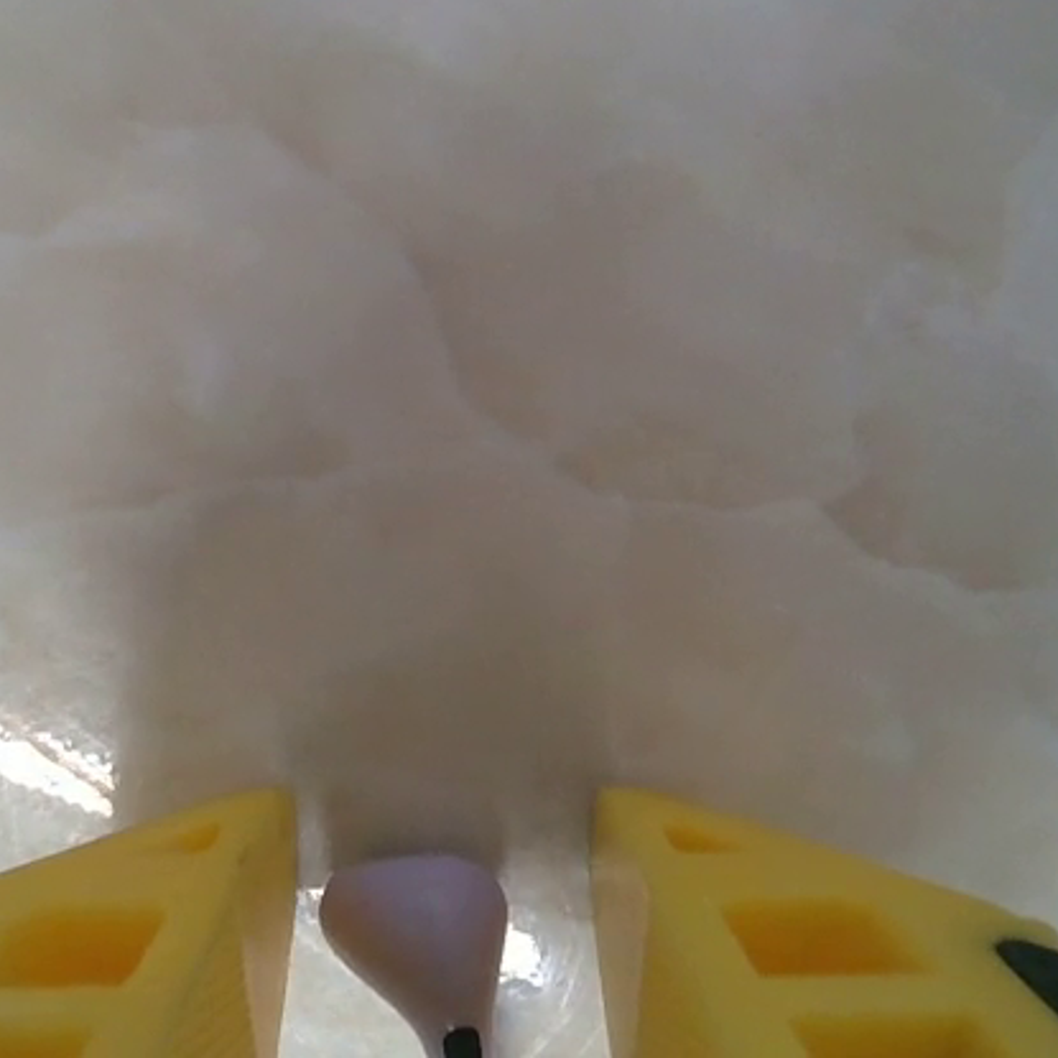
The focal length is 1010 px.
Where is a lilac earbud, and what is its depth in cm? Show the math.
Position in the image: (414, 919)
Endpoints: (340, 956), (500, 956)
Size in pixels = 500 - 340 = 160 px
True size: about 1.4 cm
Depth = focal length * true size / size in pixels = 1010 * 1.4 / 160 = 8.8 cm
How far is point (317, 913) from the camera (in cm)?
9.5
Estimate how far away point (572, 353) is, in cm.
8.4
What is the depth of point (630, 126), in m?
0.080
